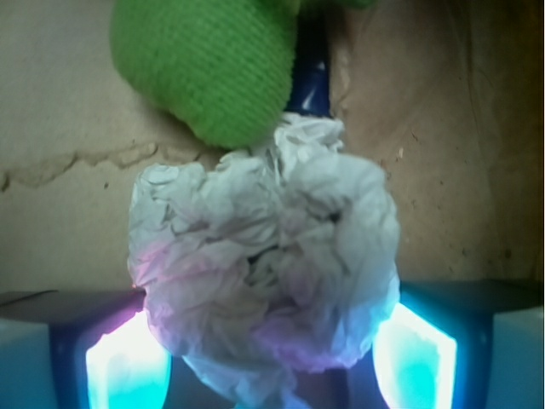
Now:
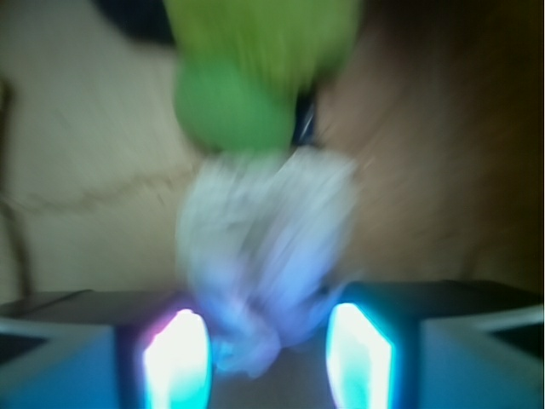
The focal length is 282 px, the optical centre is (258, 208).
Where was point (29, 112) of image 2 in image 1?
out of view
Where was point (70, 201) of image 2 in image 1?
out of view
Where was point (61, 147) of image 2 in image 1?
out of view
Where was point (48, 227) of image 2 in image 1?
out of view
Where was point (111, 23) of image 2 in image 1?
out of view
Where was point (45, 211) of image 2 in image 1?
out of view
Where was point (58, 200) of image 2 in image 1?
out of view
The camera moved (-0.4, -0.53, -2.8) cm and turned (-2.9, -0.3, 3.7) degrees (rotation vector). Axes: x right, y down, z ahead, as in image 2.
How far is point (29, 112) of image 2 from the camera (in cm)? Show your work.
Same point in image 1: out of view, so can't triangulate
Depth by eye: about 8.6 cm
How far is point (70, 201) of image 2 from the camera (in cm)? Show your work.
Same point in image 1: out of view, so can't triangulate
Depth by eye: about 8.7 cm
